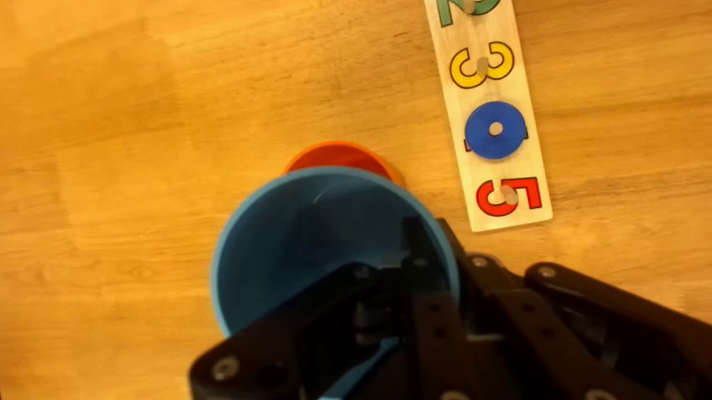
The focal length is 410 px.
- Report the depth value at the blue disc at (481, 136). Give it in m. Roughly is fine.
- 0.27 metres
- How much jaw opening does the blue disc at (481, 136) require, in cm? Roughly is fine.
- 4 centimetres
